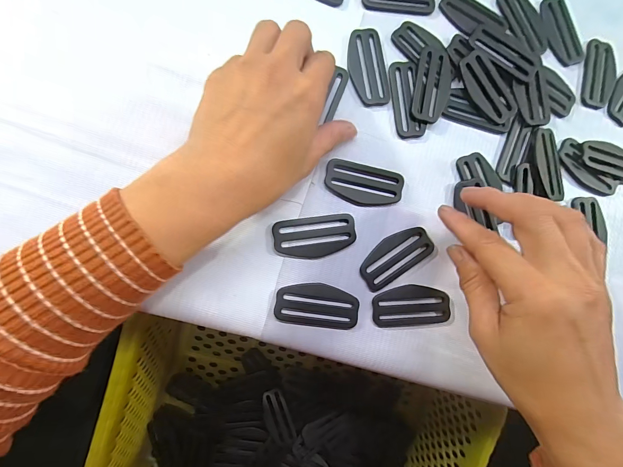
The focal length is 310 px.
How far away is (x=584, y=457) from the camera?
15.3 cm

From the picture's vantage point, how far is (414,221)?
0.240m

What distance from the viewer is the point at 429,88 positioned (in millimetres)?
244

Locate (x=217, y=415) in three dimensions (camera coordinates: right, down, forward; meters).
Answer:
(-0.106, 0.206, 0.357)

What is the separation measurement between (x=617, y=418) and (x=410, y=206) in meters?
0.159

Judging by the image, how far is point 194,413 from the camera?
1.176 feet

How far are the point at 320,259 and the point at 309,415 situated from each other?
0.778ft

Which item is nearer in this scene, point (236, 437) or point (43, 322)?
point (43, 322)

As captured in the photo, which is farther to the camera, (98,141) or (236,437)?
(236,437)

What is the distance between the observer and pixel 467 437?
323 millimetres

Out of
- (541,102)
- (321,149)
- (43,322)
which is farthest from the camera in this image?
(541,102)

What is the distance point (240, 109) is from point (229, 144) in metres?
0.019

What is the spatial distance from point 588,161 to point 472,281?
0.169 meters

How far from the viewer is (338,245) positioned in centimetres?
23.1

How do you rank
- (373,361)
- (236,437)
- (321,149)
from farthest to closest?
(236,437)
(373,361)
(321,149)

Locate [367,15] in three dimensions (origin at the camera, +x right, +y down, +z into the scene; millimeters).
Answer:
(44, -172, 247)

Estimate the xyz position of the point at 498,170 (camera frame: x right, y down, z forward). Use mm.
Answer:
(149, -50, 250)

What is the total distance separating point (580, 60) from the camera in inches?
10.55

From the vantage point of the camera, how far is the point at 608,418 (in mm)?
152

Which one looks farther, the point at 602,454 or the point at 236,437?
the point at 236,437

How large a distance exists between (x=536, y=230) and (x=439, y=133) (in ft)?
0.367

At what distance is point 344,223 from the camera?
0.232 meters
